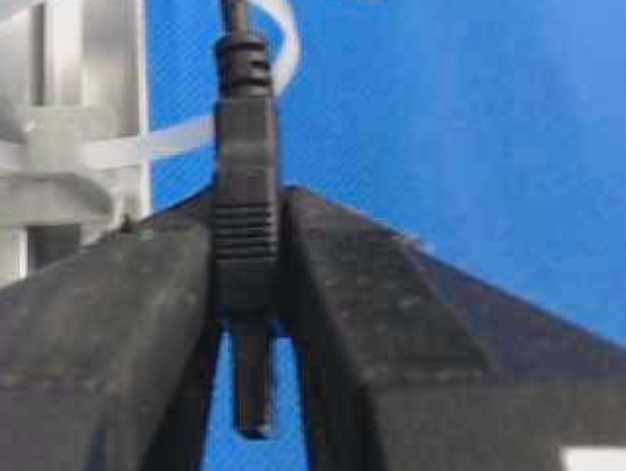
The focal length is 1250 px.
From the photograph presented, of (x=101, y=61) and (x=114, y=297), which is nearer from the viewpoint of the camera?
(x=114, y=297)

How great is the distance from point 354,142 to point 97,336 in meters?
0.16

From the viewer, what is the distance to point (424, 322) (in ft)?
0.30

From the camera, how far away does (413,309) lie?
9.5 cm

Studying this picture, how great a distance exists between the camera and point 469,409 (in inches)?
2.89

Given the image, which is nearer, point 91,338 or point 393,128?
point 91,338

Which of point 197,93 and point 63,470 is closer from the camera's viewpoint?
point 63,470

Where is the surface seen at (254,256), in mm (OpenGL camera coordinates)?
(-6, -2, -137)

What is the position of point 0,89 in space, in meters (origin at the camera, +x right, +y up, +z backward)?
(-0.052, 0.024, -0.206)

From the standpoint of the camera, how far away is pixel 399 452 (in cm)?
7.0

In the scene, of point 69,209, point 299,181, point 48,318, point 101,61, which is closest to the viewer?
point 48,318

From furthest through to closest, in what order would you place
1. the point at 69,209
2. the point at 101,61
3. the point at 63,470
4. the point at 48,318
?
the point at 101,61, the point at 69,209, the point at 48,318, the point at 63,470

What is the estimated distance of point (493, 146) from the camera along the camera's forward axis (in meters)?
0.25

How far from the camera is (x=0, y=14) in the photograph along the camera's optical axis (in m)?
0.16

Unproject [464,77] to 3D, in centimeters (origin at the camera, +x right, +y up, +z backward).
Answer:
(3.1, 3.2, -25.7)

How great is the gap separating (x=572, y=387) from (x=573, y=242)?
0.566 ft

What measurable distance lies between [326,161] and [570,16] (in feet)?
0.23

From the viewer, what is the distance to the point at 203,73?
24.3cm

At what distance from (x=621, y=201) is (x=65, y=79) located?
0.371 feet

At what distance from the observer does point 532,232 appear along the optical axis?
0.24 metres

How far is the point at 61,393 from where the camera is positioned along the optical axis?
0.244 feet

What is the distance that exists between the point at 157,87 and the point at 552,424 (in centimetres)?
17.7
